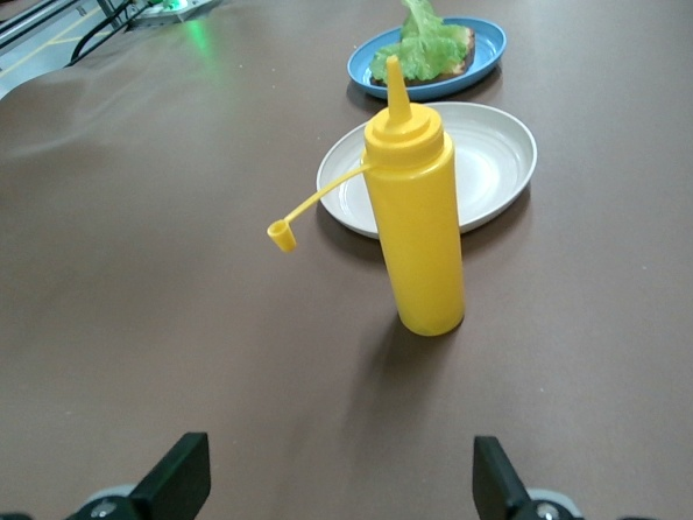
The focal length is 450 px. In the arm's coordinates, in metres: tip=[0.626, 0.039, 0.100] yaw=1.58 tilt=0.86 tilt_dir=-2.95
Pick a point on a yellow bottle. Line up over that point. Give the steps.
Yellow bottle: pixel (410, 154)
Spot straight below the gripper: (397, 518)
Error right in the image ≈ 0.037 m
Error up in the image ≈ 0.117 m
Image right, in the arm's axes = (cos(yaw), sin(yaw)) = (cos(1.58), sin(1.58)) = (-0.009, 1.000)
Image up, in the arm's axes = (-sin(yaw), cos(yaw)) = (-1.000, -0.009)
Move = error right × image right + error up × image up = 0.037 × (-0.009, 1.000) + 0.117 × (-1.000, -0.009) = (-0.117, 0.036) m
New position = tip + move = (0.626, 0.039) + (-0.117, 0.036) = (0.509, 0.075) m
Distance to move = √((-0.117)² + 0.036²) = 0.122 m
Lined up before moving (within 0.02 m)? 0.122 ≥ 0.02, so no
